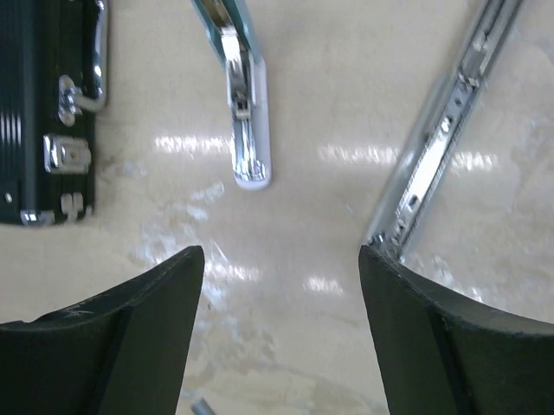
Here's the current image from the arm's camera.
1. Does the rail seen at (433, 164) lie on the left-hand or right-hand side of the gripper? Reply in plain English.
In this image, the rail seen at (433, 164) sits on the gripper's right.
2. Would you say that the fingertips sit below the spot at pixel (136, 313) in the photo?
No.
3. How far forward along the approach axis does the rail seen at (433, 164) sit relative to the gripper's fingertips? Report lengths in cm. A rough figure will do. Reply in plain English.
The along-axis distance from the fingertips to the rail seen at (433, 164) works out to 9 cm.
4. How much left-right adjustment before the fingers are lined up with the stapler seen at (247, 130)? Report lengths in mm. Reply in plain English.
Measured left/right from the fingertips, the stapler seen at (247, 130) sits 27 mm to the left.
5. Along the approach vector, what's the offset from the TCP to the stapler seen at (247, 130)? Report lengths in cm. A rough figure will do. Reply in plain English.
Looking down the gripper's axis, the fingertips are behind the stapler seen at (247, 130) by 13 cm.
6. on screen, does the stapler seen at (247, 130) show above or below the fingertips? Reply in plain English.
The stapler seen at (247, 130) appears above the fingertips in the image.
